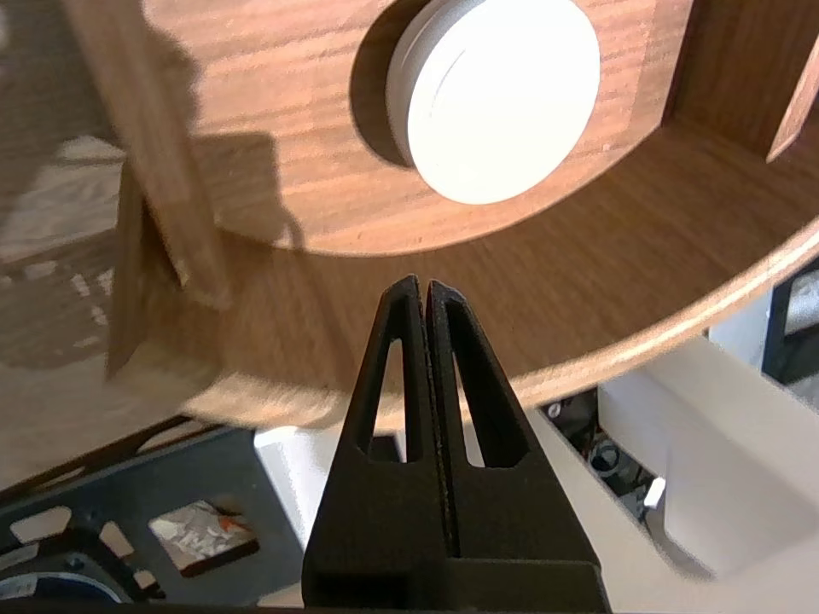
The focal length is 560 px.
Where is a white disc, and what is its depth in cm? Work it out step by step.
Location: (501, 95)
Endpoints: (386, 102), (595, 102)
Size in pixels = 595 − 386 = 209 px
Physical size ≈ 8.3 cm
Depth = focal length × physical size / size in pixels = 560 × 8.3 / 209 = 22.2 cm
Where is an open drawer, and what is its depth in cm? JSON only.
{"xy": [684, 318], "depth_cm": 24.8}
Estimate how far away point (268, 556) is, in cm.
38.2
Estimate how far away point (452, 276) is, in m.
0.295
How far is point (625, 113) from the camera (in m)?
0.295
